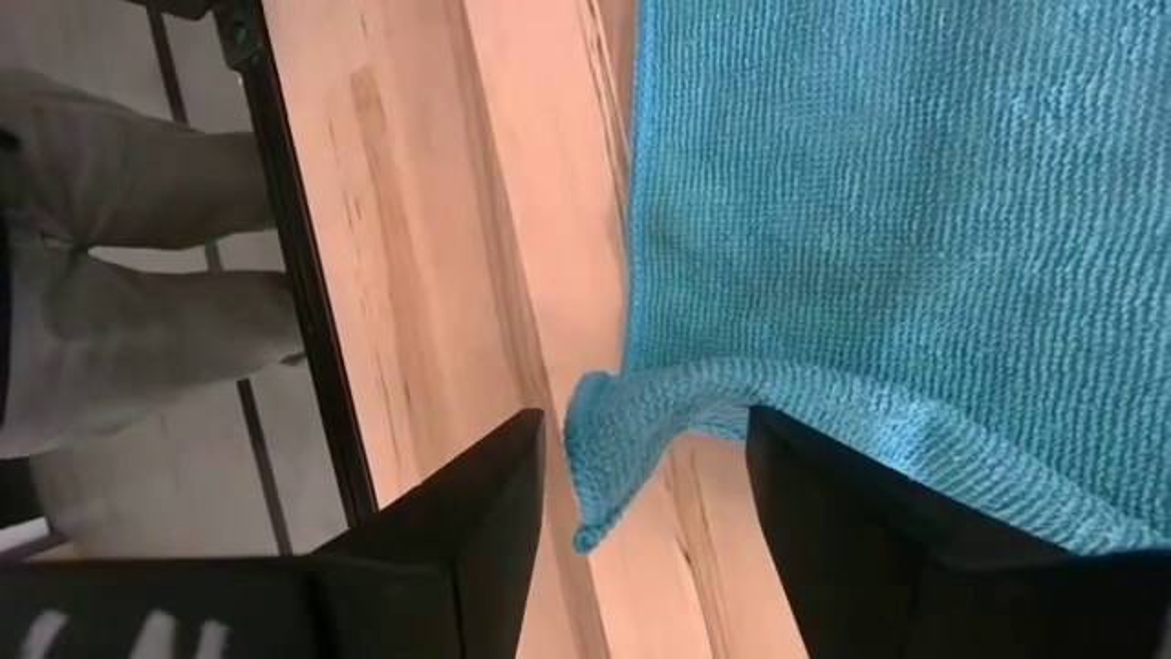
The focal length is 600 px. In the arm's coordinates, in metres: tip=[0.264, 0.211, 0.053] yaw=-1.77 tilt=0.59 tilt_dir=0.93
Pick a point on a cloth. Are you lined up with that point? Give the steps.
Cloth: pixel (901, 227)
Going straight down, the gripper lands at: (731, 388)
Offset right in the image ≈ 0.035 m
Offset up in the image ≈ 0.039 m
Image right, in the arm's axes = (cos(yaw), sin(yaw)) = (cos(-1.77), sin(-1.77)) = (-0.198, -0.980)
Image up, in the arm's axes = (-sin(yaw), cos(yaw)) = (0.980, -0.198)
Move = offset right * image right + offset up * image up = 0.035 * (-0.198, -0.980) + 0.039 * (0.980, -0.198) = (0.031, -0.042) m
Target = tip + move = (0.264, 0.211) + (0.031, -0.042) = (0.295, 0.169) m
Distance to move = sqrt(0.031^2 + (-0.042)^2) = 0.052 m
Lined up (within 0.02 m)? 0.052 >= 0.02, so no
